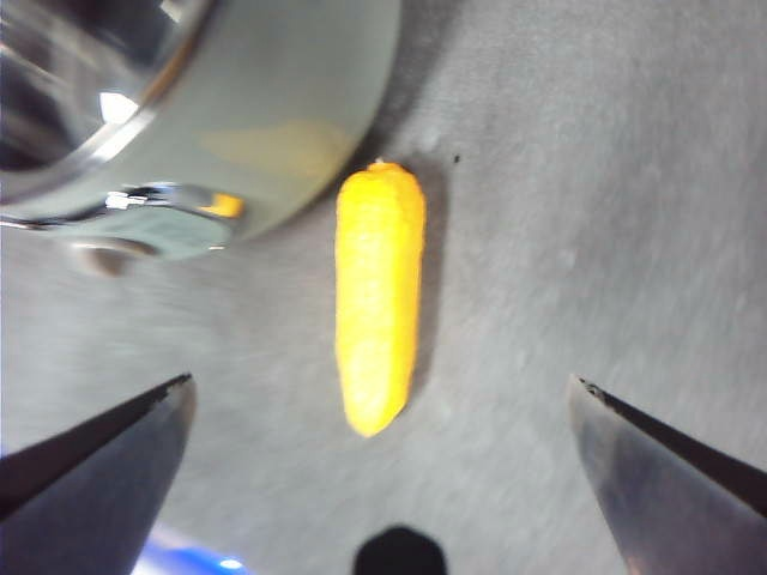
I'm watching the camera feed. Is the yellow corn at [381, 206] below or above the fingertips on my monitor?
The yellow corn at [381, 206] appears above the fingertips in the picture.
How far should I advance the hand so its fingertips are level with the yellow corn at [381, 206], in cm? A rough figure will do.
15 cm from the fingertips.
